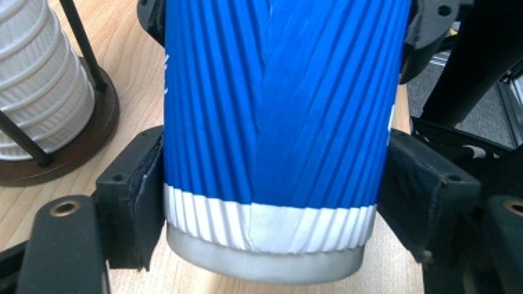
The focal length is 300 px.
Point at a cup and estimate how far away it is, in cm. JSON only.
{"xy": [285, 29], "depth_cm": 5.3}
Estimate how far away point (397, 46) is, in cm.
6.2
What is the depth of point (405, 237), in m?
0.074
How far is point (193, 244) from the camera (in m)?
0.066
